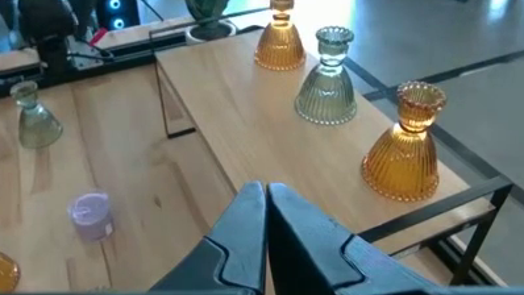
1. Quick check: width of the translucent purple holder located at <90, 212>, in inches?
1.8 in
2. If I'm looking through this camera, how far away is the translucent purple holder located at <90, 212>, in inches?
20.3 in
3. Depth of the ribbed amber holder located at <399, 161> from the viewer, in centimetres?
36.5 cm
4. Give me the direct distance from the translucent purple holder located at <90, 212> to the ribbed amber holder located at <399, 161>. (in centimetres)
35.6 cm
